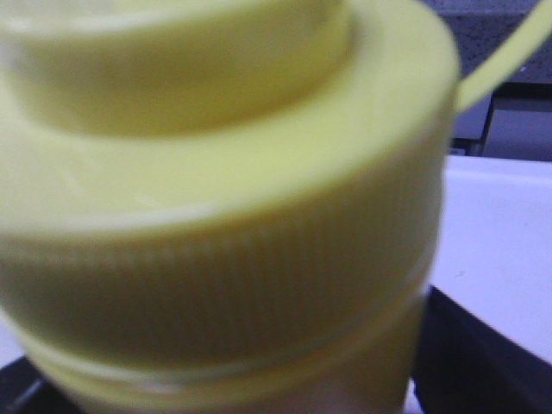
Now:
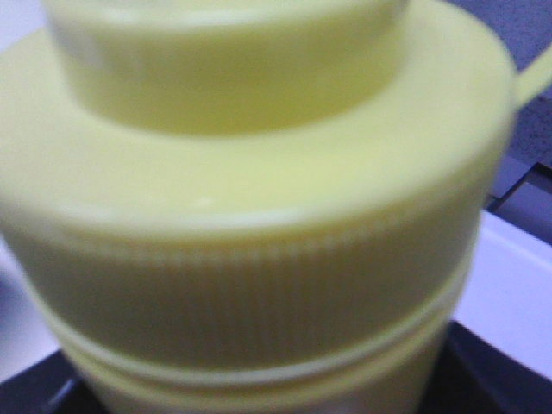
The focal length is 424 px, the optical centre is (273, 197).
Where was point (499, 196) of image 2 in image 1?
[477, 137]
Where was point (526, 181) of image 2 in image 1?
[498, 110]
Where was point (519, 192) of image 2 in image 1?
[495, 124]
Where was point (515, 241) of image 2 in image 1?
[515, 174]
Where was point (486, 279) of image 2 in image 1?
[498, 221]
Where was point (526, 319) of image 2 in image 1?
out of view
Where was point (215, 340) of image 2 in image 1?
on the gripper
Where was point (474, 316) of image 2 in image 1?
[500, 263]
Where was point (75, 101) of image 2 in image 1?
out of view
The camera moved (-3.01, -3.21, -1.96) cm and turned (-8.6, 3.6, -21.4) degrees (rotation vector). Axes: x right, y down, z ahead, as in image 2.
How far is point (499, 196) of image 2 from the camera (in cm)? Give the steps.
Same point in image 1: (477, 137)
Lens distortion: small
Corrected for the turn = (477, 137) rotated by (8.6, -3.6, 21.4) degrees = (468, 149)
Parallax in y = 149 - 196 = -47 px
Pixels from centre = 149 - 197 = -48 px
Depth = (focal length * move down - pixels from centre * move ahead) / parallax = (424 * (-3.21) - (-48) * (-1.96)) / (-47) = (-1361.04 - 94.08) / (-47) = -1455.12 / (-47) = 31.0 cm
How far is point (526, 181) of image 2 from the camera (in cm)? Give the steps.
Same point in image 1: (498, 110)
Lens distortion: small
Corrected for the turn = (498, 110) rotated by (8.6, -3.6, 21.4) degrees = (498, 131)
Parallax in y = 131 - 181 = -50 px
Pixels from centre = 131 - 197 = -66 px
Depth = (focal length * move down - pixels from centre * move ahead) / parallax = (424 * (-3.21) - (-66) * (-1.96)) / (-50) = (-1361.04 - 129.36) / (-50) = -1490.4 / (-50) = 29.8 cm
